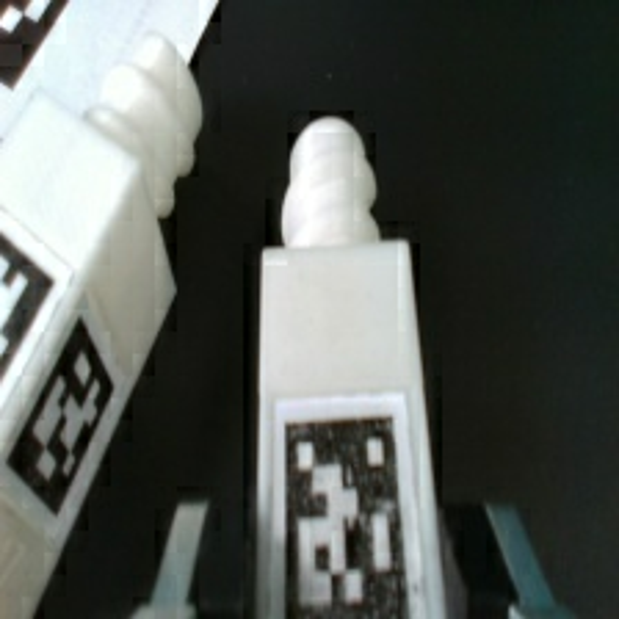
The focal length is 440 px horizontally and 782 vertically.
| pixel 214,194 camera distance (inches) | 5.2 |
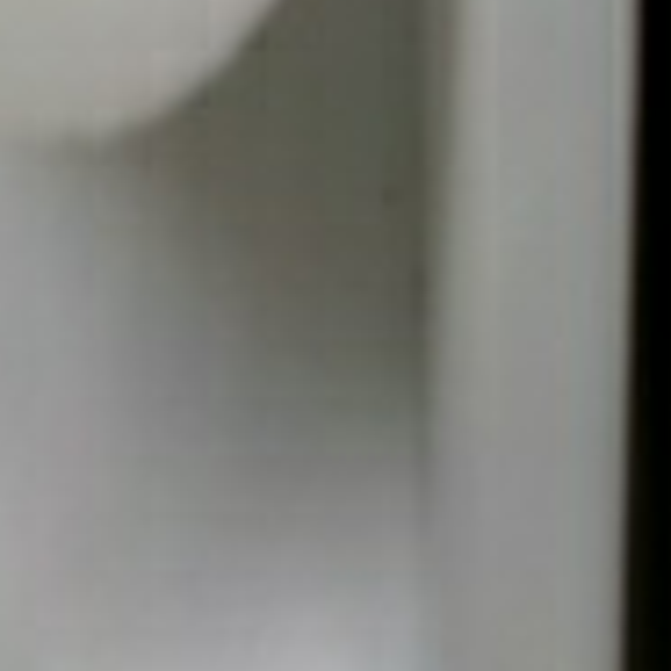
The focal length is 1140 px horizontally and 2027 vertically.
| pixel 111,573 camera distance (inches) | 3.1 |
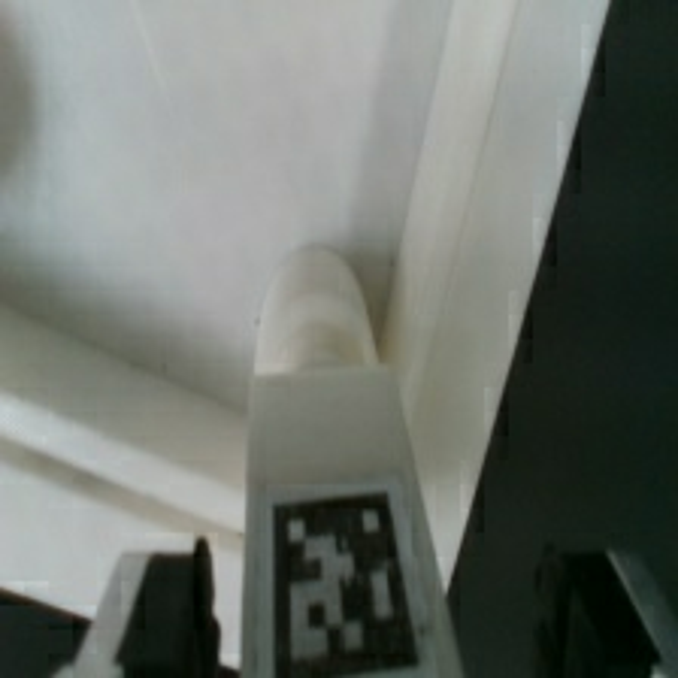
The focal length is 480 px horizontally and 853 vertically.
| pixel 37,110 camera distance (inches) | 4.9 |
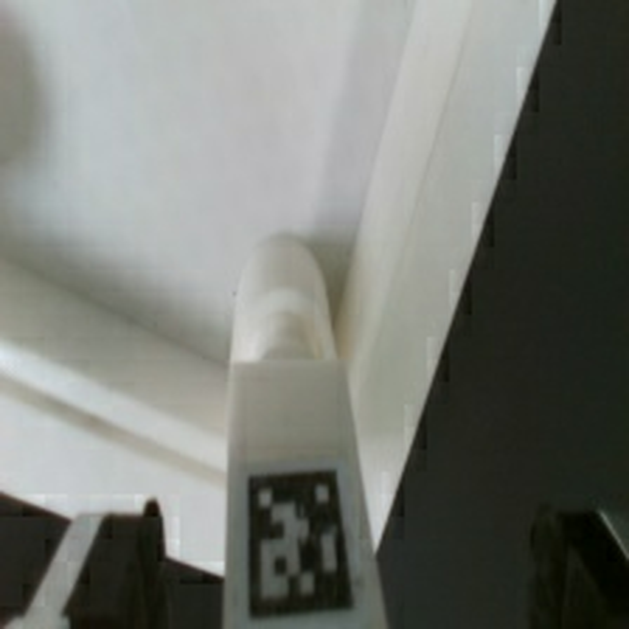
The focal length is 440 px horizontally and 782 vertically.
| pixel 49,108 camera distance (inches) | 5.3 |
